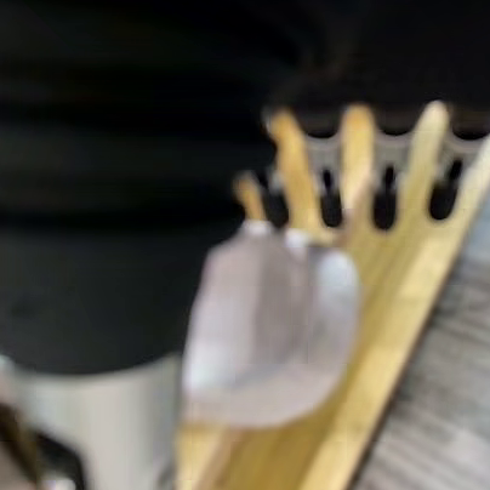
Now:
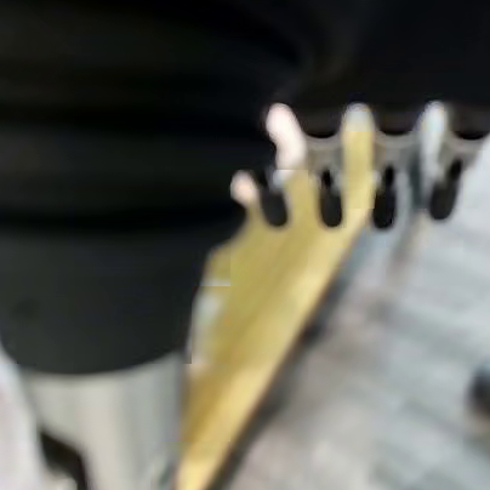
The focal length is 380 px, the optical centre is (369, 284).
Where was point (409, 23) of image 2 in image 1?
on the gripper
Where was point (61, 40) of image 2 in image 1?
on the gripper
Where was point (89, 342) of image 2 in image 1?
on the gripper
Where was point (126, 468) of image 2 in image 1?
on the gripper
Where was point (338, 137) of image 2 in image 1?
on the gripper
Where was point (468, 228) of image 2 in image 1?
out of view
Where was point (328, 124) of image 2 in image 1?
on the gripper
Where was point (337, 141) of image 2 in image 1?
on the gripper
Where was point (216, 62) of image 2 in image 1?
on the gripper
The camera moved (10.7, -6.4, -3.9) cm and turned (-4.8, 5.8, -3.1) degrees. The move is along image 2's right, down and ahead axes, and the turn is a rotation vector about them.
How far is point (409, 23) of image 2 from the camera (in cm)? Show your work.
In image 1: it moves with the camera, so can't triangulate
Depth ≈ 6.8 cm
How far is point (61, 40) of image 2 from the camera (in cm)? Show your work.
In image 1: it moves with the camera, so can't triangulate
Depth ≈ 4.3 cm
